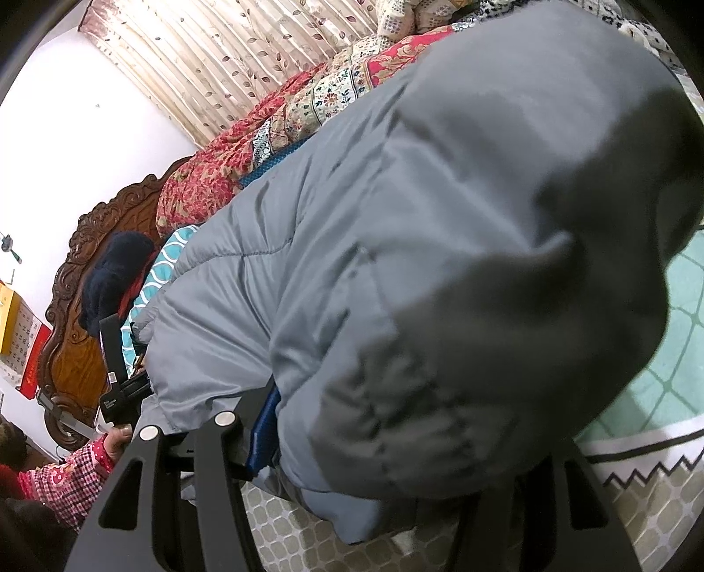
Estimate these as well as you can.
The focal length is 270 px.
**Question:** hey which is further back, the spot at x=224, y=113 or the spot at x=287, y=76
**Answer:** The spot at x=224, y=113 is more distant.

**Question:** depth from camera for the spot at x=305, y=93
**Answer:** About 60.0 cm from the camera.

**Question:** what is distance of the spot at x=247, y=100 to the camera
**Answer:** Estimated at 110.1 cm.

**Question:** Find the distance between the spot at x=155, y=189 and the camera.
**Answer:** Approximately 108.0 cm.

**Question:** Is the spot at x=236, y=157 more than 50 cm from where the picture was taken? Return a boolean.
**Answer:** True

